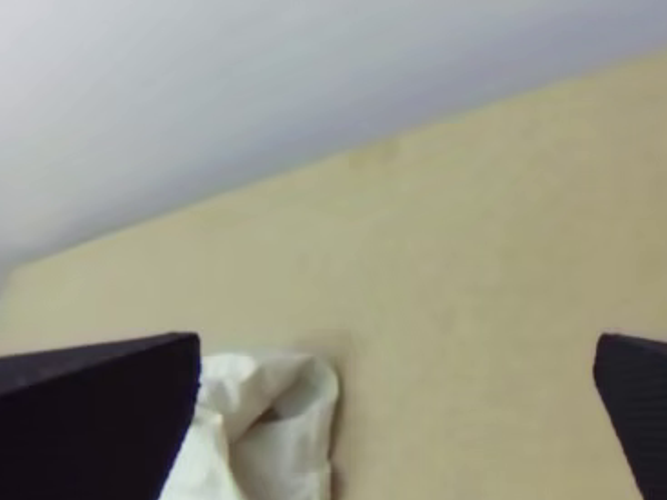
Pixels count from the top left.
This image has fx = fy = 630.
- lens-to-shirt seen at (264,493) distance: 32 centimeters.
- depth of the spot at (224,139): 57 centimeters.
- camera range to the spot at (551,380): 29 centimeters.
- measured distance the spot at (55,35) to the shirt seen at (264,493): 42 centimeters.
- the spot at (11,173) distance from lens: 67 centimeters.
- the spot at (151,468) z distance from camera: 9 centimeters.
- direct distance the spot at (551,380)–the spot at (224,139): 39 centimeters.
- distance camera to the spot at (55,35): 49 centimeters.
